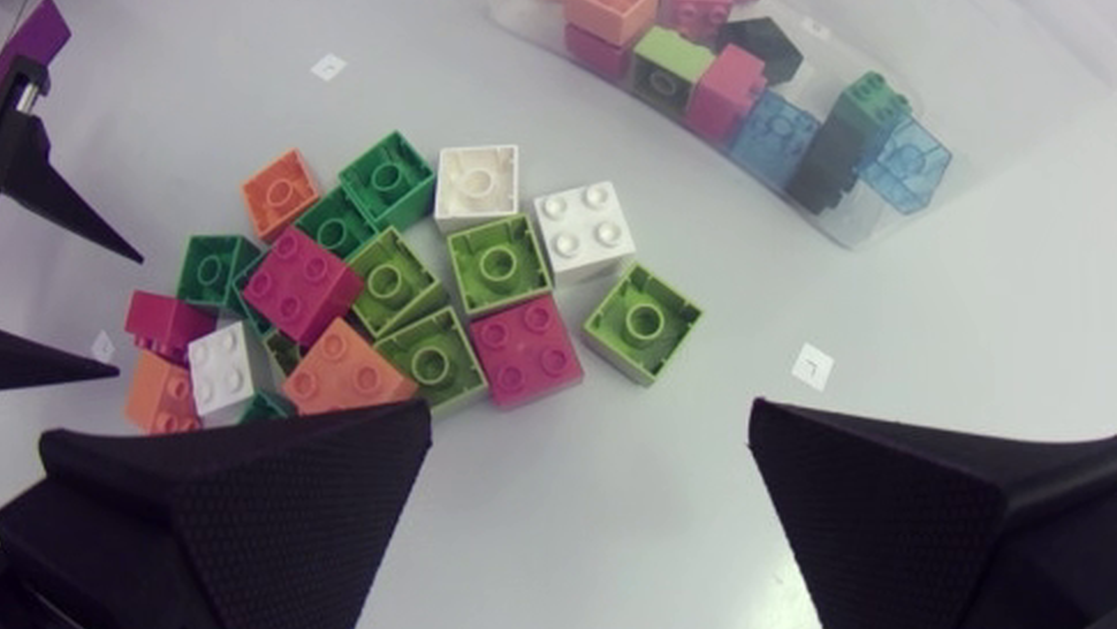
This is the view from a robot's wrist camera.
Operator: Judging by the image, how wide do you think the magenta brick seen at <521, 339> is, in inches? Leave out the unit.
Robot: 1.2
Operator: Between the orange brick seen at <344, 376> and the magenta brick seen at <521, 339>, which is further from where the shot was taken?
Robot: magenta brick
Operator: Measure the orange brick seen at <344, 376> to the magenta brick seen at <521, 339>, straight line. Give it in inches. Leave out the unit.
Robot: 2.4
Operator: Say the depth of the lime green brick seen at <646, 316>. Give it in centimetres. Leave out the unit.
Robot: 18.9
